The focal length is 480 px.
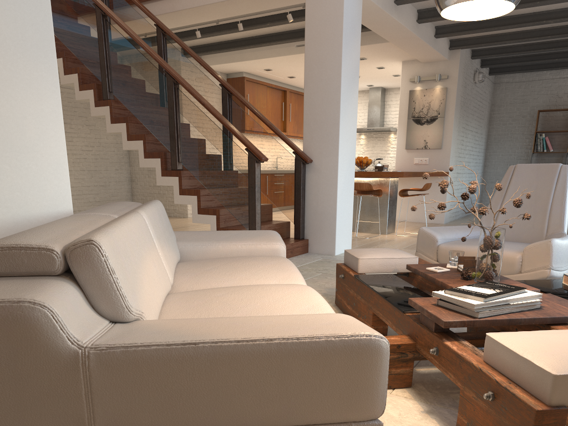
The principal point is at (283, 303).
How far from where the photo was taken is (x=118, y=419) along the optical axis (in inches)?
47.8

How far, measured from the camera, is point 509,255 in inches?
125

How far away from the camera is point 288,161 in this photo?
547 cm

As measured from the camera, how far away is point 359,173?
689 cm

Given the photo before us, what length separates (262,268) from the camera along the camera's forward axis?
257cm

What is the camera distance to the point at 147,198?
9.98 m

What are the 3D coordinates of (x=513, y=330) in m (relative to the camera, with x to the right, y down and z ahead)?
(1.02, 0.12, 2.15)

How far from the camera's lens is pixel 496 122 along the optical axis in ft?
36.0

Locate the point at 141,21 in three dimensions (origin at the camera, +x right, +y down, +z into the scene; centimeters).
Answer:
(-181, -357, 613)

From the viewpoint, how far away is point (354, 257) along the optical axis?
3.14 metres

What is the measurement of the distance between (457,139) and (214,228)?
5.83 m

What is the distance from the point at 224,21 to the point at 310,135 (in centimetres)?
259

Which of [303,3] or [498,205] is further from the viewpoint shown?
[303,3]

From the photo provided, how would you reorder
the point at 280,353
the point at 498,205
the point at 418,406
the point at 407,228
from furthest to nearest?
the point at 407,228, the point at 498,205, the point at 418,406, the point at 280,353

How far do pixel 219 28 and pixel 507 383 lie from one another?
24.3ft

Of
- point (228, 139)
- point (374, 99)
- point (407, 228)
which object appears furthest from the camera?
point (374, 99)

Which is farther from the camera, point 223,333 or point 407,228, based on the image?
point 407,228

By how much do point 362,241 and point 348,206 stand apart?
1117 millimetres

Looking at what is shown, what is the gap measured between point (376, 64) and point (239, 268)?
7852mm

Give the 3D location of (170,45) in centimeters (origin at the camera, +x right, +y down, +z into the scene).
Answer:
(-141, -318, 598)

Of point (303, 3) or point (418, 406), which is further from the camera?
point (303, 3)

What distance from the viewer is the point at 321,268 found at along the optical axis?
4785 millimetres

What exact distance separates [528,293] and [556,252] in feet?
4.03
